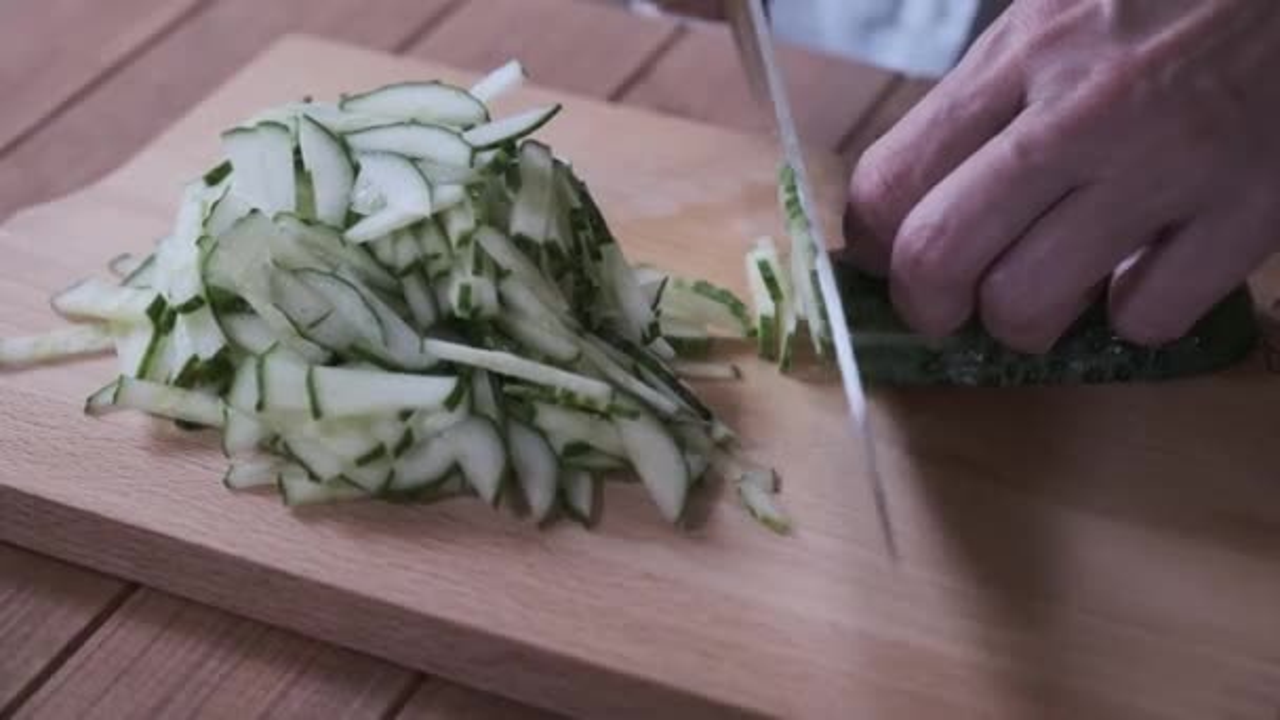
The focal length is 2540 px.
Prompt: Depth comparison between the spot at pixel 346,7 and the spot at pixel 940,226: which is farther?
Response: the spot at pixel 346,7

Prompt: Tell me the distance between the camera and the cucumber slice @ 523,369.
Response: approx. 651 mm

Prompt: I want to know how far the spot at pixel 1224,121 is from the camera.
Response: approx. 623 mm

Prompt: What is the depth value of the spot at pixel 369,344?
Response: approx. 649 mm

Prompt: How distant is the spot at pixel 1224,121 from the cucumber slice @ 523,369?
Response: approx. 186 mm

